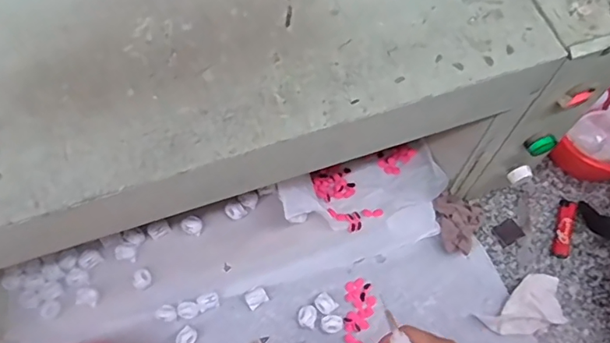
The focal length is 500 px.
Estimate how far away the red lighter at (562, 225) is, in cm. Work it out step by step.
Edge pixels: (569, 201), (559, 258)
True size: about 7.2 cm
Size in the image = sqrt((569 - 559)^2 + (258 - 201)^2) = 58 px
Depth = focal length * true size / size in the image = 500 * 7.2 / 58 = 62.1 cm
